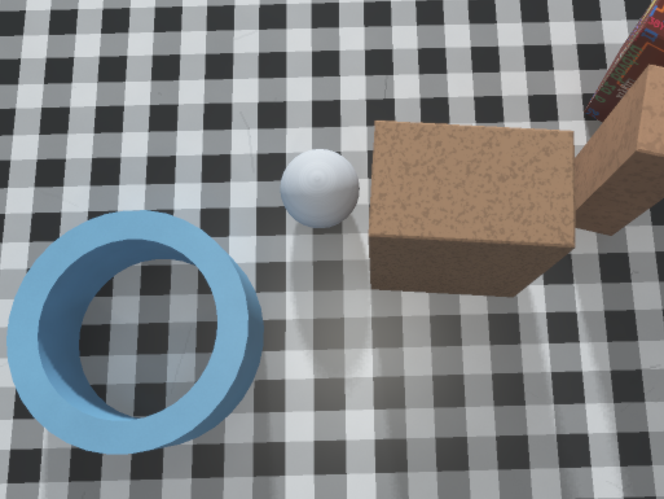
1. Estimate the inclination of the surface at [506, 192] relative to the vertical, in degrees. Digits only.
90
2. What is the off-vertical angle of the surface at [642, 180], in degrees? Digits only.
0
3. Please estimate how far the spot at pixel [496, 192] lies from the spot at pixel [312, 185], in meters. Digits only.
0.12
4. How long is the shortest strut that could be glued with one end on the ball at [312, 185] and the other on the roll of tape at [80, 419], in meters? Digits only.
0.03
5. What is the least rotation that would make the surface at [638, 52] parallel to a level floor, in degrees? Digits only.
90
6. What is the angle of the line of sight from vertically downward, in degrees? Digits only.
12
